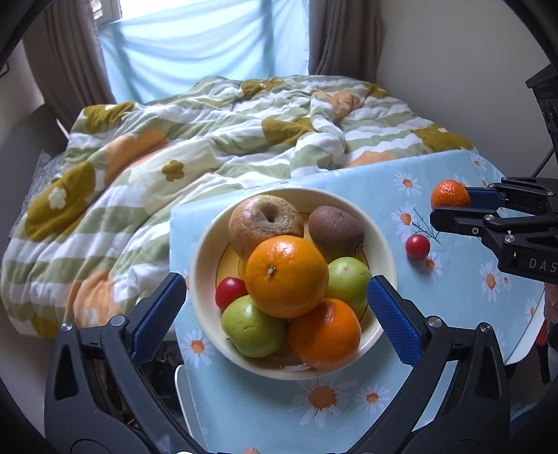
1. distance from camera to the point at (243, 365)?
around 13.9 cm
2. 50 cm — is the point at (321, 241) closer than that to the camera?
yes
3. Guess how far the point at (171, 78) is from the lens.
around 103.3 cm
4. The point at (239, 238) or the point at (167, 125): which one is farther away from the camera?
the point at (167, 125)
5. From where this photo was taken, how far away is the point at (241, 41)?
around 100.6 cm
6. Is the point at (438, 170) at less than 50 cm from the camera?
yes
